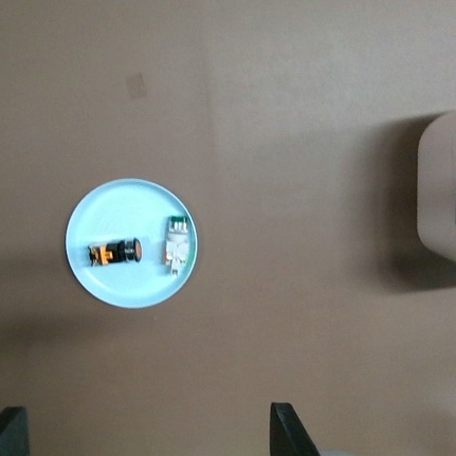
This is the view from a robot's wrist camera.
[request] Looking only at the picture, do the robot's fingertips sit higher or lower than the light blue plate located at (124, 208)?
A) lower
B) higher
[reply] A)
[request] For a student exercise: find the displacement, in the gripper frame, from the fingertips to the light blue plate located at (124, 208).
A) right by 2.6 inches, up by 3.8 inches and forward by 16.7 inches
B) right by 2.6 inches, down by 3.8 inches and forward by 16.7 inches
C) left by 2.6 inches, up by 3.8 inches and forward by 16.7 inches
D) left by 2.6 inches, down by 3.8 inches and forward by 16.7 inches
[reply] C)
